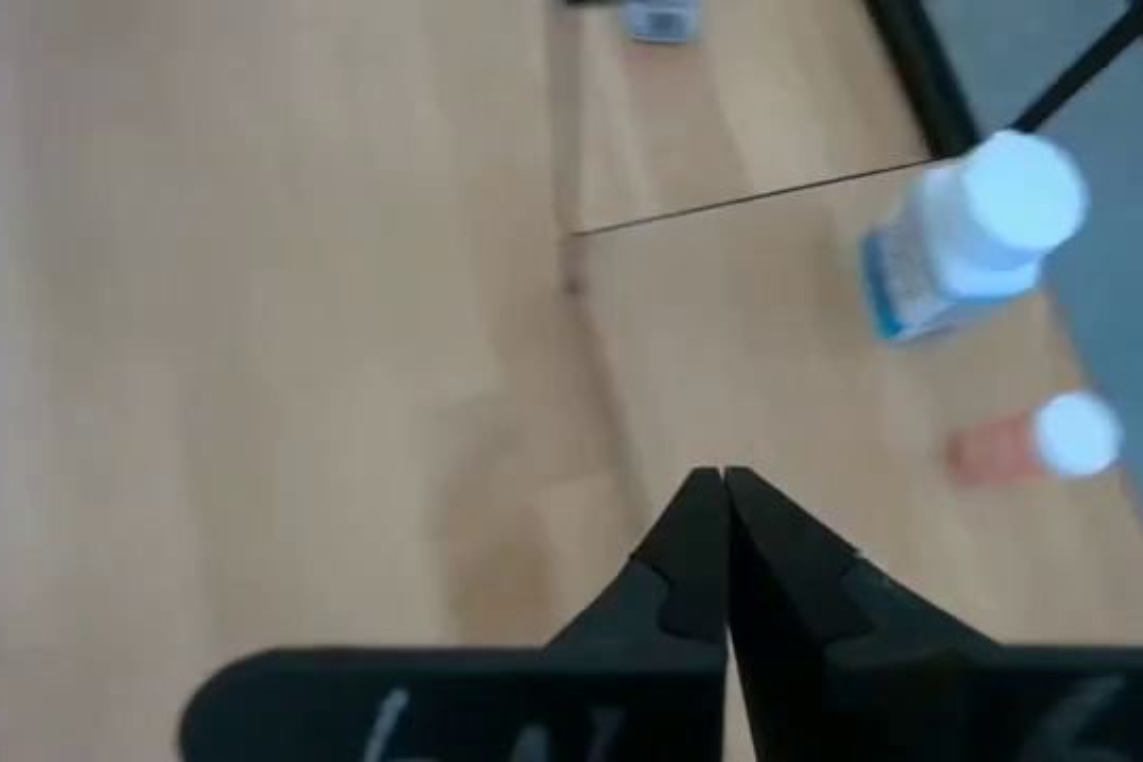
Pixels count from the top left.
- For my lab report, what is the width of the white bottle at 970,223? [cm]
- 5.0 cm.
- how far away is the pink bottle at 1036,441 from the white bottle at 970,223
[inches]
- 2.9 in.
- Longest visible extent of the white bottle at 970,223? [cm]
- 8.3 cm.
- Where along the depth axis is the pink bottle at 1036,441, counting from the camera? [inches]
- 8.6 in.
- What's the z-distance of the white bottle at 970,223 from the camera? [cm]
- 21.1 cm.
